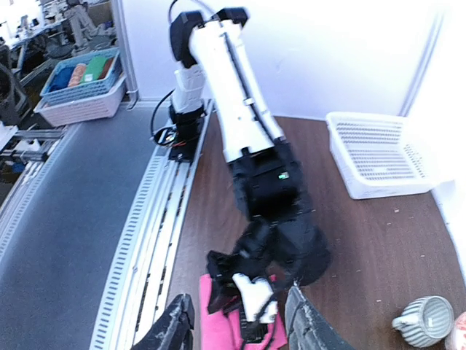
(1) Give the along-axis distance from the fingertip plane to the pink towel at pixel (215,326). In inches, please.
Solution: 6
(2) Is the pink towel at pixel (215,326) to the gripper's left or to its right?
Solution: left
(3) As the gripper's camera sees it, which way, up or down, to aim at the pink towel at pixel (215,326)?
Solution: down
